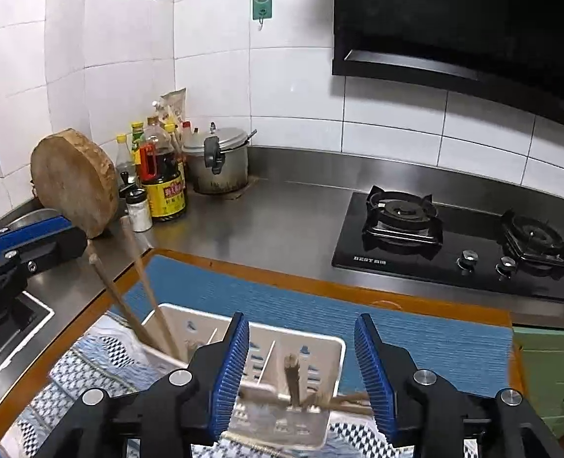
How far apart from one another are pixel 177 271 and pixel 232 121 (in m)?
0.687

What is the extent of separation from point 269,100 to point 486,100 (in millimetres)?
726

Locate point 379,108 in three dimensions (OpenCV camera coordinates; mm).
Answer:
(305, -388, 879)

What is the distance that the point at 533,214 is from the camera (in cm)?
79.6

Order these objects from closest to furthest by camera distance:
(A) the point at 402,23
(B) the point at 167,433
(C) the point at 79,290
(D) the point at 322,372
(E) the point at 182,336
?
(B) the point at 167,433, (D) the point at 322,372, (E) the point at 182,336, (C) the point at 79,290, (A) the point at 402,23

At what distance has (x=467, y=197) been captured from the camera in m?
0.875

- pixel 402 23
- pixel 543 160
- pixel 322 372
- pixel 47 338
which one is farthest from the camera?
pixel 543 160

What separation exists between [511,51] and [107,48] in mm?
1190

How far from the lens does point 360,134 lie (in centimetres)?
94.1

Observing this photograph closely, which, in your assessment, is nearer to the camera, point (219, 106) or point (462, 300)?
point (462, 300)

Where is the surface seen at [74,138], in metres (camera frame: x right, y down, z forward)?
(-0.535, -0.240, 0.623)

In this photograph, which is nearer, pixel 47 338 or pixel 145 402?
pixel 145 402

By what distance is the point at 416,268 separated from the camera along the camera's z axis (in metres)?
0.618

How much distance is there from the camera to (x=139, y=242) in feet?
2.395

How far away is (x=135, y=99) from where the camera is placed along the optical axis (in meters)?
0.873

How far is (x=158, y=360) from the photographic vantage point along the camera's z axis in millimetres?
248

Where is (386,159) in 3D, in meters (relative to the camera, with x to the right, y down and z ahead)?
(0.337, -0.230, 0.931)

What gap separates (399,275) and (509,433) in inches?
23.10

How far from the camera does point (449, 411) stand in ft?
0.190

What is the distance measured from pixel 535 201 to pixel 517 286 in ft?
1.562

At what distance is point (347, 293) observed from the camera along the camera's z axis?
0.534 metres

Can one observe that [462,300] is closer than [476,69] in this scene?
Yes

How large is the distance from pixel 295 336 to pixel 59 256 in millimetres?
206
